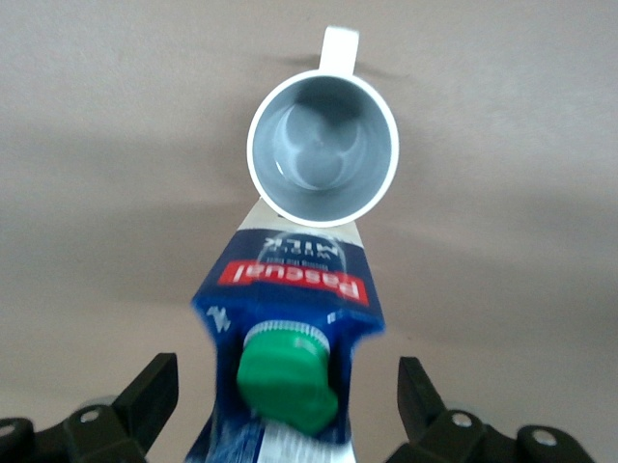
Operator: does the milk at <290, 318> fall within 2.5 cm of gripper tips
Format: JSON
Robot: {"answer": false}
